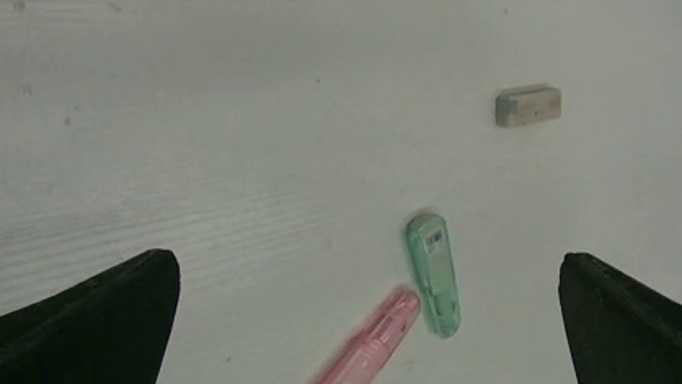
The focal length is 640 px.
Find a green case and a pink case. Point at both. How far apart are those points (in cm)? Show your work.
Green case: pixel (426, 232), depth ≈ 37.8 cm
Pink case: pixel (343, 381), depth ≈ 35.3 cm
Gap across the image ≈ 9.4 cm
Depth gap = 37.8 - 35.3 = 2.5 cm
Distance = √(gap across the image² + depth gap²) = √(9.4² + 2.5²) = 9.7 cm
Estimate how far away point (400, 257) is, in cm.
38.0
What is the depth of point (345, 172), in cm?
34.1
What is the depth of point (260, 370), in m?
0.331
